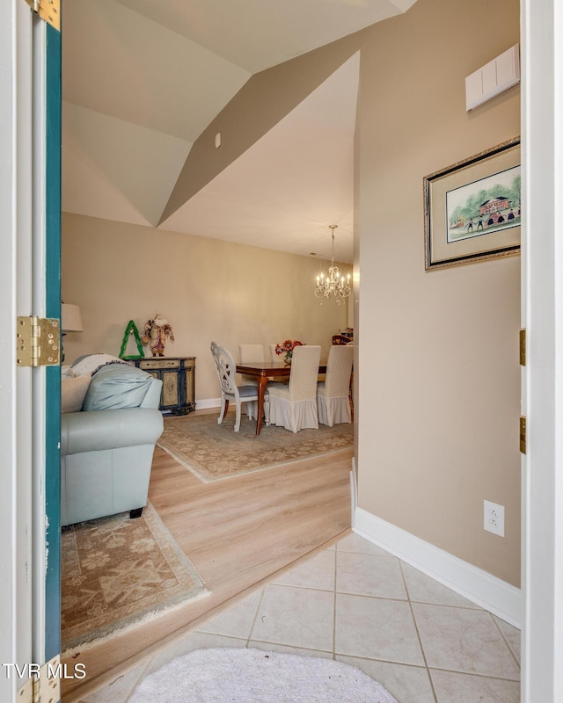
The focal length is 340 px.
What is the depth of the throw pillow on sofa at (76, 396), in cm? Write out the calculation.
Opposite edges: (76, 376), (76, 412)
True size: about 21.1 cm
Apparent size = 412 - 376 = 36 px
Depth = focal length * true size / apparent size = 340 * 21.1 / 36 = 199.3 cm
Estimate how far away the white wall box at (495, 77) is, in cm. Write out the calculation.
Opposite edges: (518, 44), (467, 111)
True size: about 32.1 cm
Apparent size = sqrt((518 - 467)^2 + (111 - 44)^2) = 84 px
Depth = focal length * true size / apparent size = 340 * 32.1 / 84 = 129.9 cm
